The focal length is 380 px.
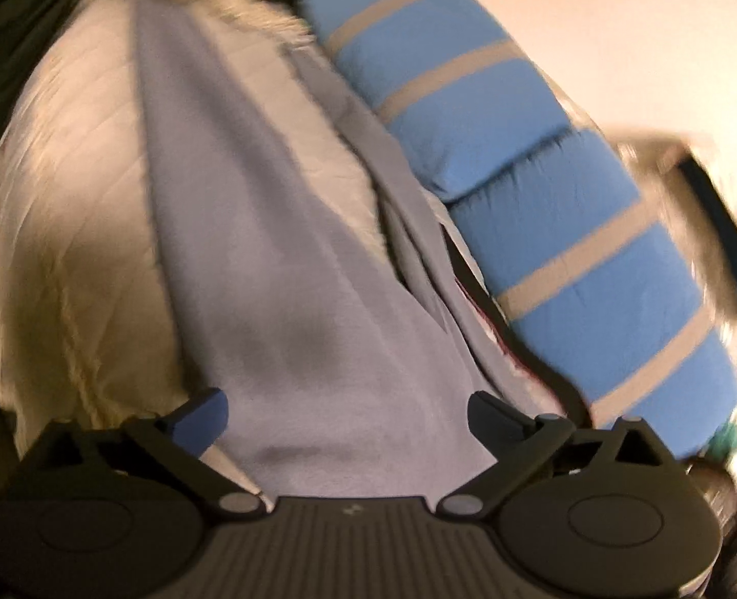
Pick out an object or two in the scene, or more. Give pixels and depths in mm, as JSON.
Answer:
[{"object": "soft grey-blue clothing", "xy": [270, 283], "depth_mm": 238}, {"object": "pale quilted cover", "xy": [70, 242], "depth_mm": 165}]

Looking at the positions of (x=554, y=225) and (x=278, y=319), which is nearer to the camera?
(x=278, y=319)

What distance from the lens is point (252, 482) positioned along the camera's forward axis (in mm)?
173

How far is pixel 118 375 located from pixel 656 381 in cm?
66.7

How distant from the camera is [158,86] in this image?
26.0cm

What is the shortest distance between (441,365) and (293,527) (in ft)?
0.882

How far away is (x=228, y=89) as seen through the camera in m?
0.305

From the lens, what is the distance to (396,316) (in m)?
0.300

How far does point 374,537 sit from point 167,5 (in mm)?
632

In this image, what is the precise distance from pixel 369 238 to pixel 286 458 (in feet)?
0.889

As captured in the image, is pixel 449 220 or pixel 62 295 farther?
pixel 449 220

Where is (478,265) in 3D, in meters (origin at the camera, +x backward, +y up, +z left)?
(-0.597, 0.054, -0.178)

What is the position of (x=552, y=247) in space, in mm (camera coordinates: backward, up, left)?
(-541, 81, -288)

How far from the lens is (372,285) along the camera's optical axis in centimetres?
30.4

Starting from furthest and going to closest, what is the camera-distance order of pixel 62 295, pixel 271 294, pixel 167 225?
pixel 271 294
pixel 167 225
pixel 62 295

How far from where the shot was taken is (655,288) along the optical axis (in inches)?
19.01

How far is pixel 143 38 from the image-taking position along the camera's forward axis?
28.1 cm

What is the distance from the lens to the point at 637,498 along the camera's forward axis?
4.8cm
